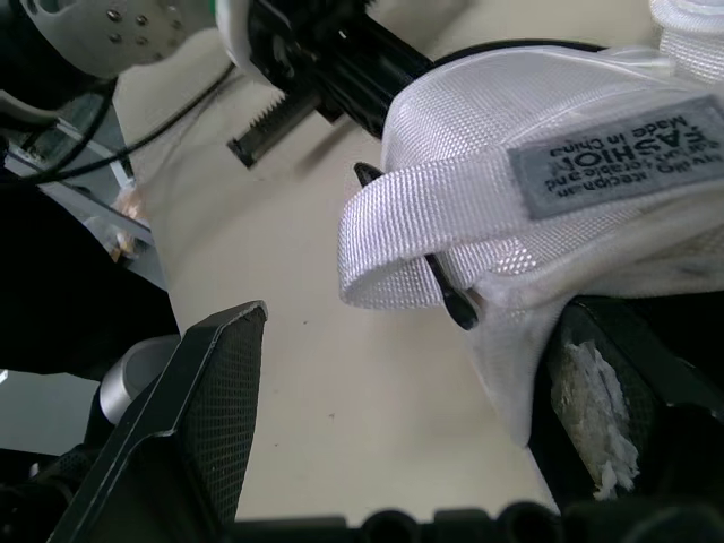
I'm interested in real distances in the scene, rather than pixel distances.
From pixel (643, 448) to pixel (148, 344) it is 41 centimetres.
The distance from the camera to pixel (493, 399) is 10 centimetres.
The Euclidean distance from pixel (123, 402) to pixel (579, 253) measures 37 centimetres.
